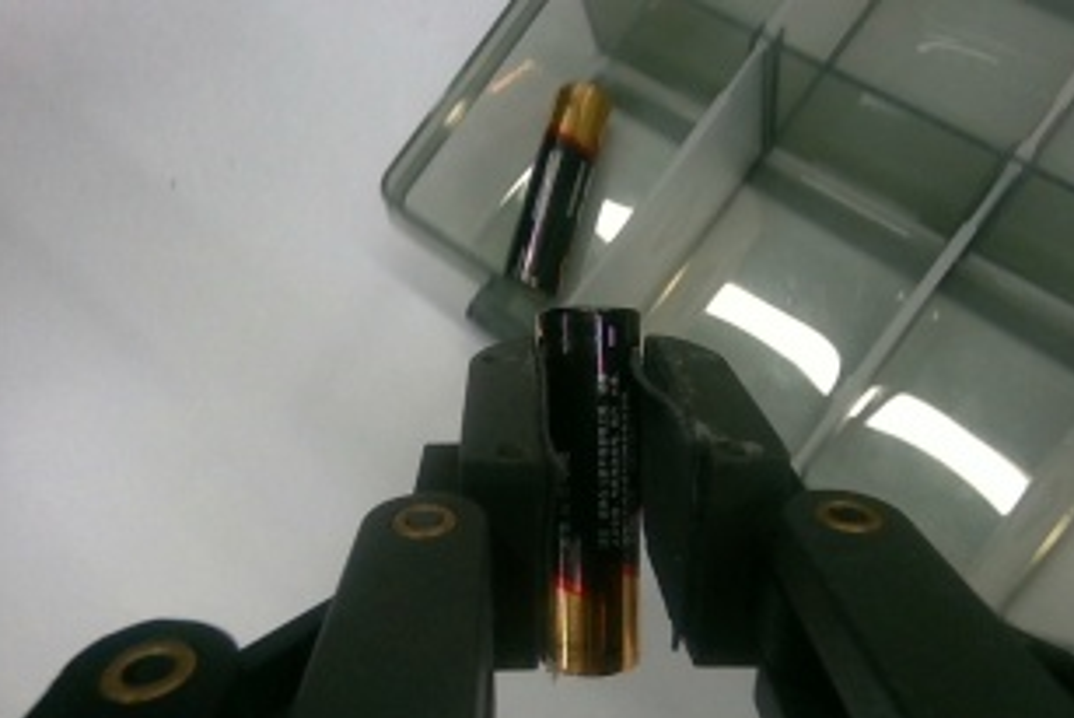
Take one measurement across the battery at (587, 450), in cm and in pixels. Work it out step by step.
Actual size: about 4.4 cm
Endpoints: (587, 309), (587, 674)
Size in the image = 674 - 309 = 365 px
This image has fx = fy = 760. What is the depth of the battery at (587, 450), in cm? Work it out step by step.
Distance = focal length * actual size / size in the image = 760 * 4.4 / 365 = 9.2 cm
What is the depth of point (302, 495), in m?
0.19
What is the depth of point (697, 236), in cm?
17.2
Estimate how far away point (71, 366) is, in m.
0.22
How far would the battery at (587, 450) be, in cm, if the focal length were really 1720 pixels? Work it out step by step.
Distance = focal length * actual size / size in the image = 1720 * 4.4 / 365 = 20.7 cm
